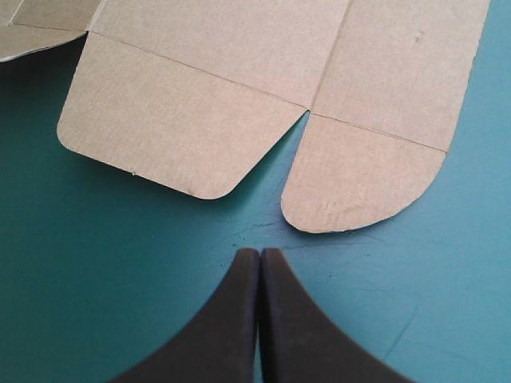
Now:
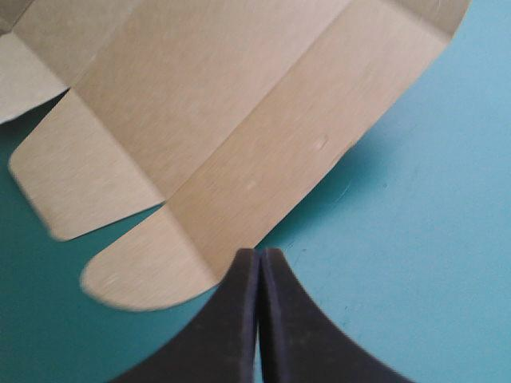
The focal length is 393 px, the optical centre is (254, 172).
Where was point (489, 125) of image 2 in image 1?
out of view
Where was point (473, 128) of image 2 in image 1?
out of view
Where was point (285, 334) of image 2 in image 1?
on the gripper
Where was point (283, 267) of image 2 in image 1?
on the gripper
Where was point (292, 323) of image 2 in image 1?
on the gripper
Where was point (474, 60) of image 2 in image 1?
out of view
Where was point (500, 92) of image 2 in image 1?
out of view
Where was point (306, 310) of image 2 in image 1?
on the gripper
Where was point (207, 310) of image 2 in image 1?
on the gripper
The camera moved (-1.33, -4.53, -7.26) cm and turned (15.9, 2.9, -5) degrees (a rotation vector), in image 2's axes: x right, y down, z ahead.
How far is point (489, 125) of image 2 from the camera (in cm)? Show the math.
Match in image 1: out of view, so can't triangulate
Depth ≈ 42.9 cm
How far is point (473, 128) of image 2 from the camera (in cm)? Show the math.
Match in image 1: out of view, so can't triangulate
Depth ≈ 42.8 cm
